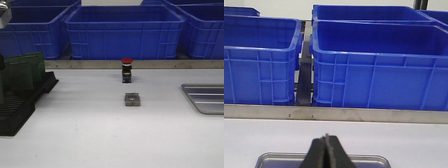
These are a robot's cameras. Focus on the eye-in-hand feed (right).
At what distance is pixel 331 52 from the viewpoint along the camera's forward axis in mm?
547

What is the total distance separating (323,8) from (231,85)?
0.658 meters

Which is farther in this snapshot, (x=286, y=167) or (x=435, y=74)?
(x=435, y=74)

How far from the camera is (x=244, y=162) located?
431 mm

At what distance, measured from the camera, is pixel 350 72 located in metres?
0.575

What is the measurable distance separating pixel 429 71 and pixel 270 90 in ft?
1.243

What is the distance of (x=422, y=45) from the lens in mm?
876

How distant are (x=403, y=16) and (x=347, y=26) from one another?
1.373ft

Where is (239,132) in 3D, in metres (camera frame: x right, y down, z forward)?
(-0.213, 0.108, 0.523)

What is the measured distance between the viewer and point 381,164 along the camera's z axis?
454 mm

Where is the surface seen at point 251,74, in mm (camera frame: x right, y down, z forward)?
(-196, -23, 556)

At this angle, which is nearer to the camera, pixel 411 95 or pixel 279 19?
pixel 411 95

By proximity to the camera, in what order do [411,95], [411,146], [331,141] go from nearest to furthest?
[331,141] < [411,146] < [411,95]

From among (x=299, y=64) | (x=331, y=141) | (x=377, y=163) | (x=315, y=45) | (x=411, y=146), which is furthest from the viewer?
(x=299, y=64)

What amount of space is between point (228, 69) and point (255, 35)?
30.3 cm

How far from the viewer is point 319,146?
101mm

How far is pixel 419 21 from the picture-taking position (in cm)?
87.8

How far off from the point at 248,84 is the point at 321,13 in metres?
0.635

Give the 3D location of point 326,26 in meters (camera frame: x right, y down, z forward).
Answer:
(-0.032, -0.194, 0.827)

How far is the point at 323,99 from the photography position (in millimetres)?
607

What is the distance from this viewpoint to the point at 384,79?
59.2 cm

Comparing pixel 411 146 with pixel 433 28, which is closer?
pixel 411 146

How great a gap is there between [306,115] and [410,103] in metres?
0.264
